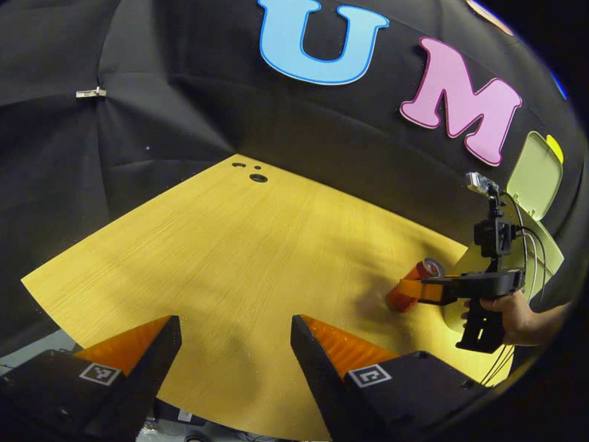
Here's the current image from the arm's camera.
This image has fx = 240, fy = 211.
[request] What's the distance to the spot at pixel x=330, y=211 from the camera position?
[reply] 640 mm from the camera.
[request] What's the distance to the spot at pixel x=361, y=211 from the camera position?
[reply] 701 mm from the camera.
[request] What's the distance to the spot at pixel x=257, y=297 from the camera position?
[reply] 327 mm from the camera.
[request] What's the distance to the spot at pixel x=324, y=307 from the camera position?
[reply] 350 mm from the camera.
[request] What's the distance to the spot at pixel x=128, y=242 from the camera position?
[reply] 315 mm from the camera.
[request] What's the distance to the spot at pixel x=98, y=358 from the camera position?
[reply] 63 mm from the camera.
